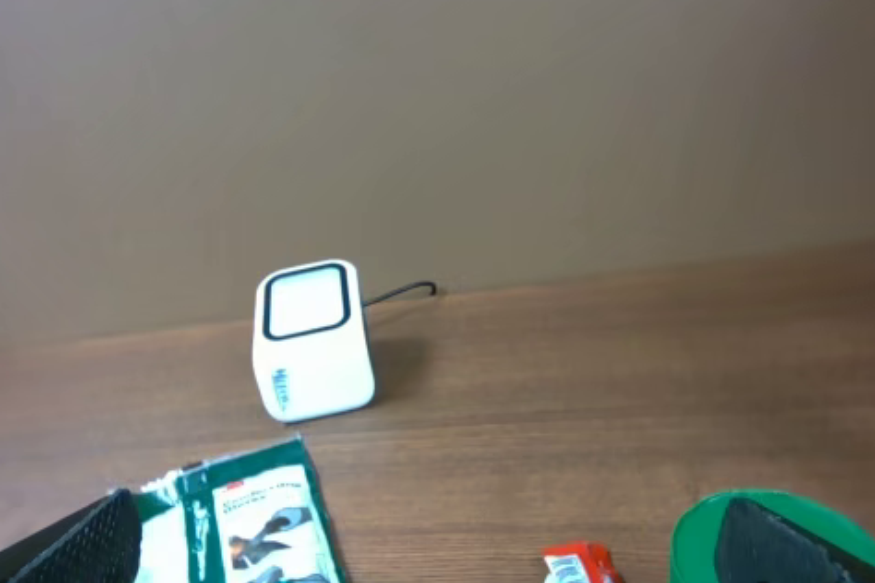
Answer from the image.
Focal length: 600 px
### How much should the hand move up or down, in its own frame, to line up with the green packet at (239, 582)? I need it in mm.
It's 195 mm down.

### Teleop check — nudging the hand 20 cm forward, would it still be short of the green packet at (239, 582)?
no

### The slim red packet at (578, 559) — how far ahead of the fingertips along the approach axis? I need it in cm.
Close to 14.6 cm.

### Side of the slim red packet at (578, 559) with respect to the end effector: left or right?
Easy: right.

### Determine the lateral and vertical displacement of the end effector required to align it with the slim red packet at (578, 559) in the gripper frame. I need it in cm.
Shift 7.4 cm right and 16.6 cm down.

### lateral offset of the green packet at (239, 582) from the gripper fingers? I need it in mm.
Looks like 102 mm left.

